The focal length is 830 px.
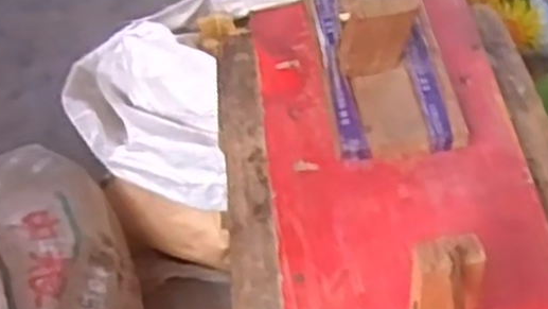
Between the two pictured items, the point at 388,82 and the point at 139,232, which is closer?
the point at 388,82

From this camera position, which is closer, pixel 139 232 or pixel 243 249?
pixel 243 249

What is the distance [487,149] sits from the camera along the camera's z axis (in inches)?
21.46

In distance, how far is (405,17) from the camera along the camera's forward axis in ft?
1.68

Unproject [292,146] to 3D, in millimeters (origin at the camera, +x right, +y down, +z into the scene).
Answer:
(13, -6, 559)

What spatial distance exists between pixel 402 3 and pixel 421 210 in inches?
5.18

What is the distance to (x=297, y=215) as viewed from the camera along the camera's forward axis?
525mm

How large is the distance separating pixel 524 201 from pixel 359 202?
105mm

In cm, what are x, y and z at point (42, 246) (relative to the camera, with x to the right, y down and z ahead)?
(-20.4, 8.1, 79.6)

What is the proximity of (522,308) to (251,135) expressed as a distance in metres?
0.22

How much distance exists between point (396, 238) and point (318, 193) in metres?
0.06

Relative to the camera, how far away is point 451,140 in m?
0.53

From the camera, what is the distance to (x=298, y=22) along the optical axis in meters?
0.62

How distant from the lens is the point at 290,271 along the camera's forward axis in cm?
50.3

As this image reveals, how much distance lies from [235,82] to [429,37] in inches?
5.72

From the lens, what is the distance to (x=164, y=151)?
808mm

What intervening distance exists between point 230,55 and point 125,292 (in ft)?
1.07

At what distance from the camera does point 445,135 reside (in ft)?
1.75

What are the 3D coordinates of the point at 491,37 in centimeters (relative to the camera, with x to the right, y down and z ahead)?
(16.8, -9.0, 62.3)

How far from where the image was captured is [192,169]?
80.7 cm
